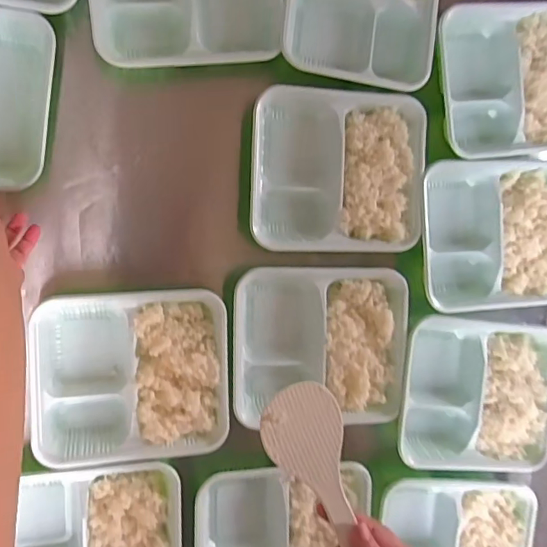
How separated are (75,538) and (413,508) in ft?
1.438

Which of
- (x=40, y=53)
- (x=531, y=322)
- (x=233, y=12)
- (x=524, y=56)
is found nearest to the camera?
(x=40, y=53)

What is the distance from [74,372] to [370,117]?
46.7cm

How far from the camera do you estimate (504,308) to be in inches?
27.05

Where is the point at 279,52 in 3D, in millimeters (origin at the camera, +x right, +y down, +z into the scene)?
(5, -252, 546)

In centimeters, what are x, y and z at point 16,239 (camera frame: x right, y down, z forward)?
(-26.6, -3.6, 48.4)

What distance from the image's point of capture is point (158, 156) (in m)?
0.777

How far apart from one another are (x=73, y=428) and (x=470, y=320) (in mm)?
514

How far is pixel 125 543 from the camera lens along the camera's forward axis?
0.571m

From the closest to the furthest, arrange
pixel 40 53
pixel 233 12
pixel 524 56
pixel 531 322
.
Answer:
1. pixel 40 53
2. pixel 233 12
3. pixel 524 56
4. pixel 531 322

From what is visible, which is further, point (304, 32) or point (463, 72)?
point (463, 72)

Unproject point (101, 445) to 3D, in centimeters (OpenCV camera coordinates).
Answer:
(-19.8, 19.4, 56.0)

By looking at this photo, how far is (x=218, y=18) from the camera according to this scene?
1.839 feet

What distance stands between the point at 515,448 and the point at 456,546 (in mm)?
148

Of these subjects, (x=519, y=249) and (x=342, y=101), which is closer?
(x=342, y=101)

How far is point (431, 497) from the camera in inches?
27.56

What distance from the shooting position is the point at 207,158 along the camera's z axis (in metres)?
0.794

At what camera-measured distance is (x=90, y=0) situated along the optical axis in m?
0.496

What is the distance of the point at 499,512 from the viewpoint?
2.324 feet

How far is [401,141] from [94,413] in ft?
1.595

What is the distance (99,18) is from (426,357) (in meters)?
0.592

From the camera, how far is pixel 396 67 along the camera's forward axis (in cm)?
60.8
